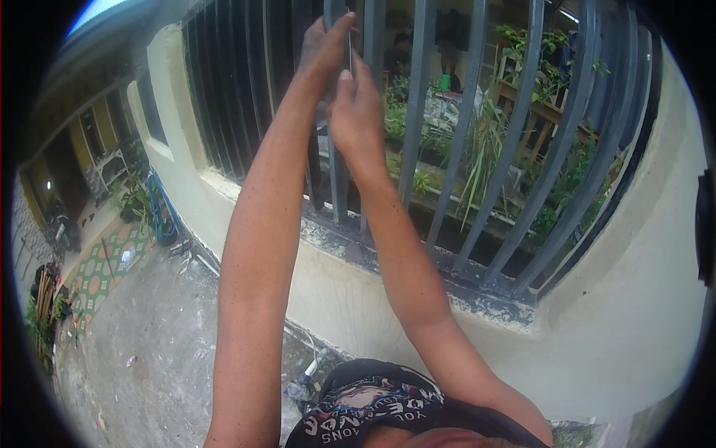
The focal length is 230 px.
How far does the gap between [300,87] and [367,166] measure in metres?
0.12

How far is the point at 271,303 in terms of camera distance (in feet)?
0.68

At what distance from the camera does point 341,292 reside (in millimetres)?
557

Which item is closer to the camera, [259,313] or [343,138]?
[259,313]

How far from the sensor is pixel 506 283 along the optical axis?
1.230 feet

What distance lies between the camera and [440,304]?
0.961 feet

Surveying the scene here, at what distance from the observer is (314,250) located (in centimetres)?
48.8

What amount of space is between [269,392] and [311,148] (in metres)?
0.39

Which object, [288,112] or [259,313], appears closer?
[259,313]

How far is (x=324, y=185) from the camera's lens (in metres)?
0.48

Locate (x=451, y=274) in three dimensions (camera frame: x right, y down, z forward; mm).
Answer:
(164, 87, 404)

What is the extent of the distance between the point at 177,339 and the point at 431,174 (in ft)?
8.35

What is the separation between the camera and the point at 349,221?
0.47 meters

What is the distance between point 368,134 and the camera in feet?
0.76

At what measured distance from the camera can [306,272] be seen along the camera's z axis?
588 mm

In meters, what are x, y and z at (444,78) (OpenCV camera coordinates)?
(1.143, -2.122, 2.612)

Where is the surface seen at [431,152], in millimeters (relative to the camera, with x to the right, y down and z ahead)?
(451, -505, 1441)

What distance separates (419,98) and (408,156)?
84mm

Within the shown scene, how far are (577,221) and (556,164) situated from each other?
9.5cm

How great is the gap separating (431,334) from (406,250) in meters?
0.13
